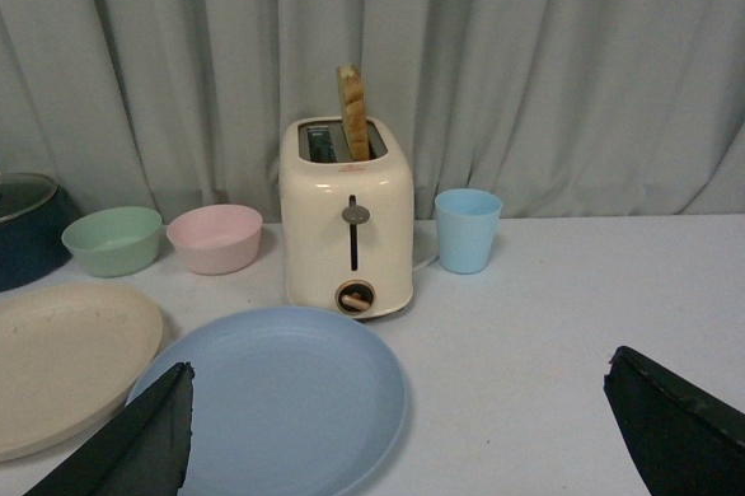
Straight-line range from the fingertips to the blue plate @ (300,413): 0.341 meters.
Looking down the gripper's axis, the fingertips are behind the toaster @ (347,210) by 0.333 meters.
